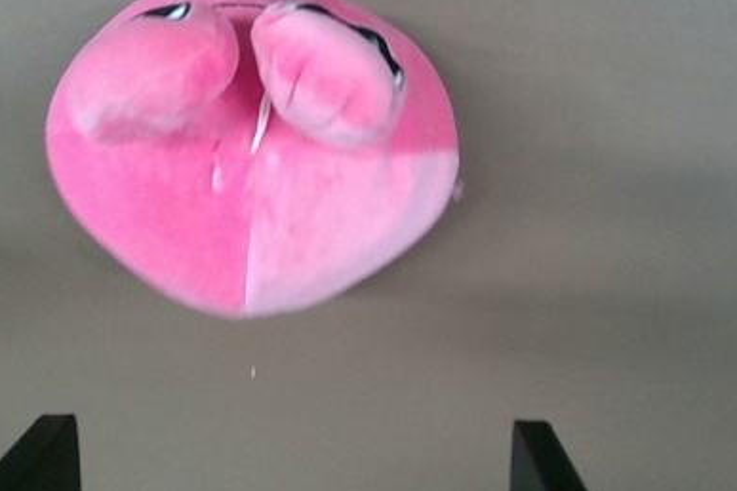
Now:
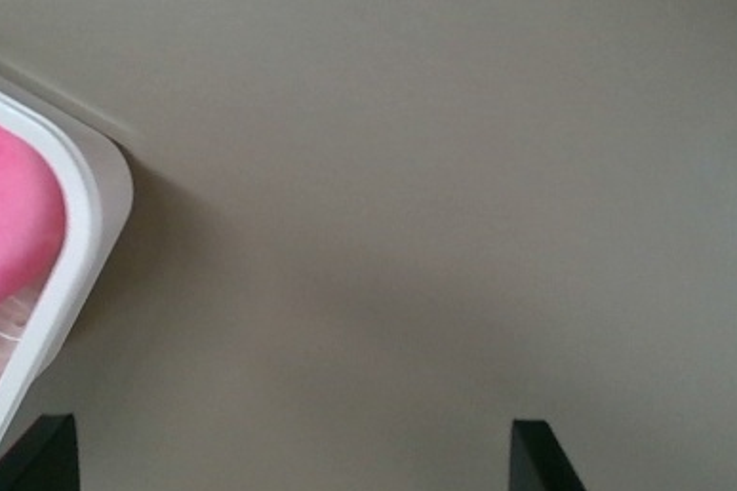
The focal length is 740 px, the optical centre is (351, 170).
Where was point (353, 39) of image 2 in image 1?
out of view
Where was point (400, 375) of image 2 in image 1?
[72, 328]
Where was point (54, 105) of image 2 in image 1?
out of view
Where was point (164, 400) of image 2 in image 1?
out of view
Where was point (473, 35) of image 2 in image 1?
out of view
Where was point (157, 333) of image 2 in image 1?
out of view
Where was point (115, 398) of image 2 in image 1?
out of view
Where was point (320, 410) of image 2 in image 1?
[12, 399]
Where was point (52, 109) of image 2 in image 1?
out of view
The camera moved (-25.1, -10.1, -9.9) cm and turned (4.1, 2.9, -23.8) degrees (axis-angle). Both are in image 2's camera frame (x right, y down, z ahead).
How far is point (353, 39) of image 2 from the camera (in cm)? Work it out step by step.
Same point in image 1: out of view, so can't triangulate
Depth ≈ 49.6 cm
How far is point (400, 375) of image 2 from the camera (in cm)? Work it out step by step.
Same point in image 1: (72, 328)
Lens distortion: small
With the camera's turn undone = (72, 328) rotated by (-4.1, -2.9, 23.8) degrees = (-27, 248)
Disparity in x = -27 - 400 = -427 px
Pixels from centre = -27 - 351 = -378 px
Depth = (focal length × move right - pixels from centre × move ahead) / disparity = (740 × (-25.1) - (-378) × (-9.9)) / (-427) = (-18574 - 3742.2) / (-427) = -22316.2 / (-427) = 52.3 cm
